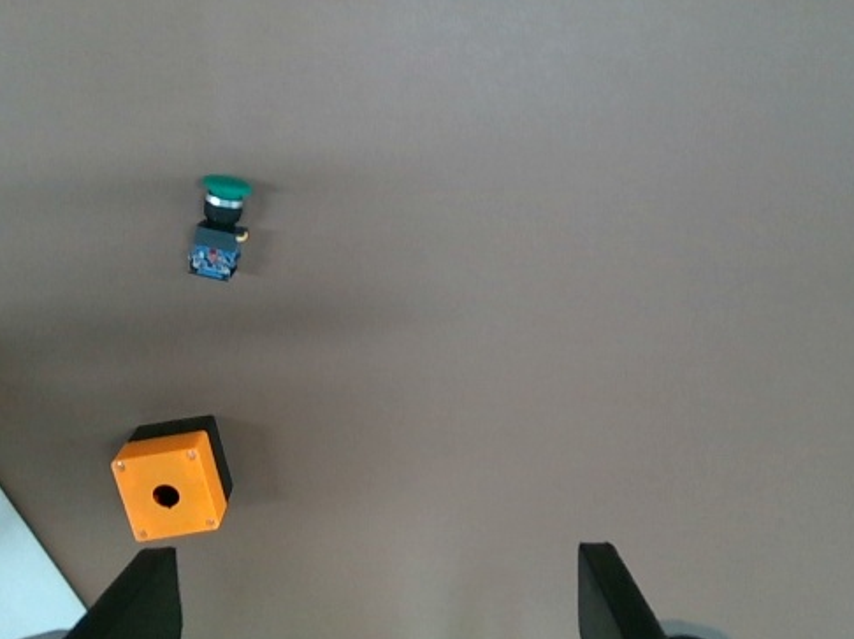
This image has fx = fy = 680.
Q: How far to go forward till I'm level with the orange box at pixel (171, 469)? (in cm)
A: Approx. 38.1 cm.
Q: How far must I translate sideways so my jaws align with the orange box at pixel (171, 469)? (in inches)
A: Approximately 7.6 in left.
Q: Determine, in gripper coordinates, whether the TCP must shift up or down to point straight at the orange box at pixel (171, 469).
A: It's down.
